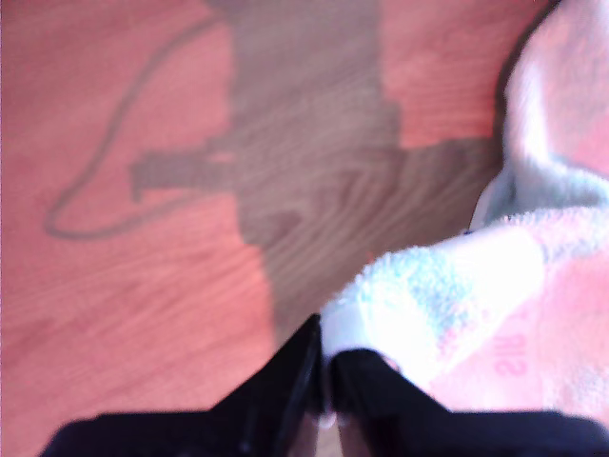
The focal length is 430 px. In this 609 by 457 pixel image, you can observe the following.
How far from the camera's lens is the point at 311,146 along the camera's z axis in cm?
21.8

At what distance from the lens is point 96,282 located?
0.232m

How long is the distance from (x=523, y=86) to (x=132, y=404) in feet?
0.866

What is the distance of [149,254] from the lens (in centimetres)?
22.9

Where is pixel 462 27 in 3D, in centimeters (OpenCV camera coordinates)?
(7.2, -9.9, 20.6)

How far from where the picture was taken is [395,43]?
20.9 cm

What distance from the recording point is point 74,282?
233mm

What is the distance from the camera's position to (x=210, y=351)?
0.776ft

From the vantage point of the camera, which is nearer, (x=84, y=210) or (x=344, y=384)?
(x=344, y=384)

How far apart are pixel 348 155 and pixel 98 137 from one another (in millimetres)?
128

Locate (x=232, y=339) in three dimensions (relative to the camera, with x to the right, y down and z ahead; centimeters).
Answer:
(-4.3, 5.8, 23.5)

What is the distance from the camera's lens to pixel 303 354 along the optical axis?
4.03 inches

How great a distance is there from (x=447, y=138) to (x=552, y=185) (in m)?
0.052

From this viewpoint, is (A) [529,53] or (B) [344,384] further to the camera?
(A) [529,53]

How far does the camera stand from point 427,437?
0.174 feet

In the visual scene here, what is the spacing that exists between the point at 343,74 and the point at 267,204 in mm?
74

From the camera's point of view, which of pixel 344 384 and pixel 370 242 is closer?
pixel 344 384

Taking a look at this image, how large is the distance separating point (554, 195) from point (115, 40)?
0.221 m

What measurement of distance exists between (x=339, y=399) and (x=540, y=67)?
18.7 centimetres

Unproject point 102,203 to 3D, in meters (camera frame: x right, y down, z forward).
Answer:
(-0.109, -0.016, 0.226)

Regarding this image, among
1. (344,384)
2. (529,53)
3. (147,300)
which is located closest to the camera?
(344,384)

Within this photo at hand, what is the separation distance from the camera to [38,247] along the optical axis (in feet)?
0.756

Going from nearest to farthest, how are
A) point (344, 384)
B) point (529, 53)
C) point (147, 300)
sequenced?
1. point (344, 384)
2. point (529, 53)
3. point (147, 300)
